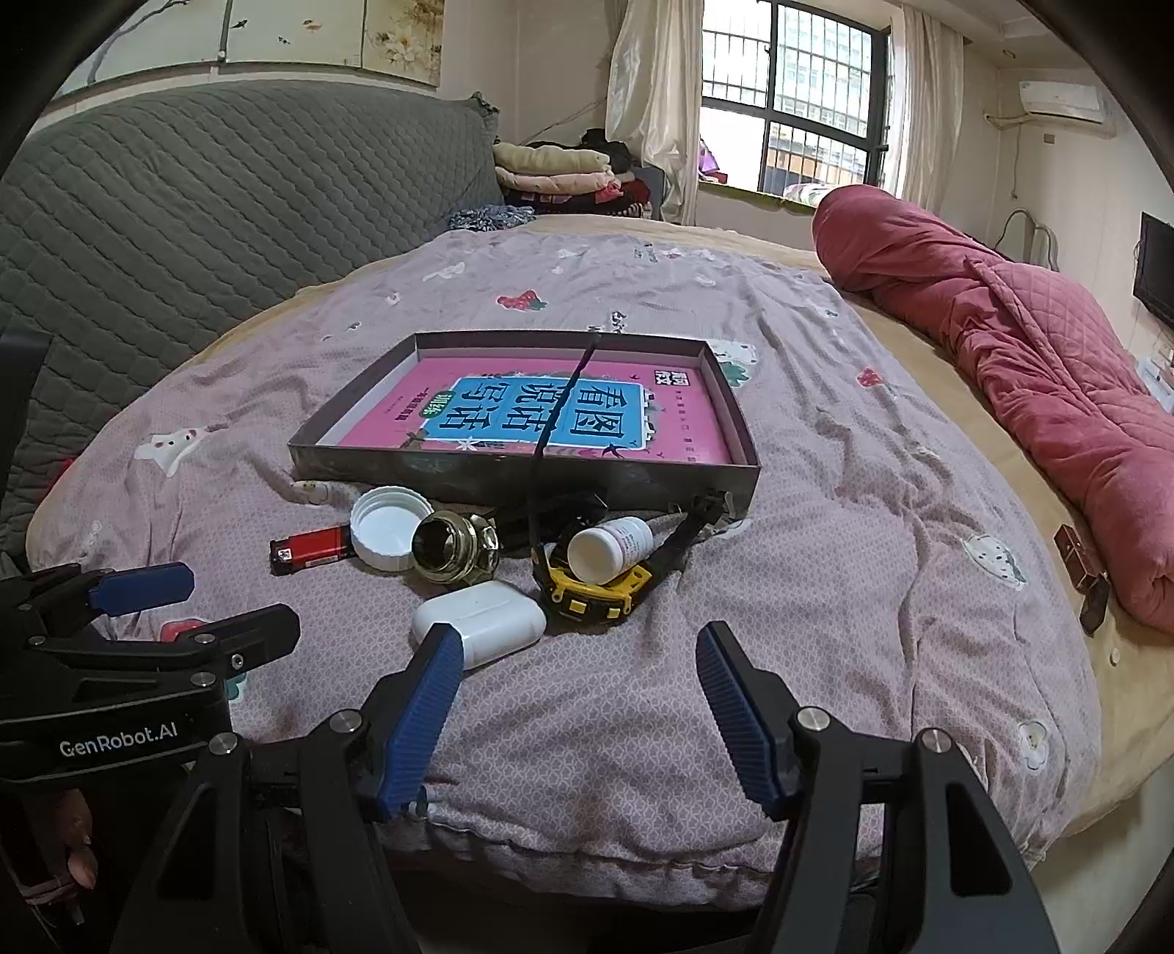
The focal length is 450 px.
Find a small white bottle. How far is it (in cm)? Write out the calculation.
Pixel: (610, 548)
Edges: (598, 526), (622, 573)
Span in pixels = √((622 − 598)² + (573 − 526)²) = 53 px
Actual span ≈ 2.5 cm
Depth = focal length × actual span ÷ span in pixels = 450 × 2.5 ÷ 53 = 21.2 cm
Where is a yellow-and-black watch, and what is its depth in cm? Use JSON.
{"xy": [589, 588], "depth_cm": 20.6}
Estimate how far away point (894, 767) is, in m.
0.061
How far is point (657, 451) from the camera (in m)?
0.303
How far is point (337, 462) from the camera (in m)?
0.259
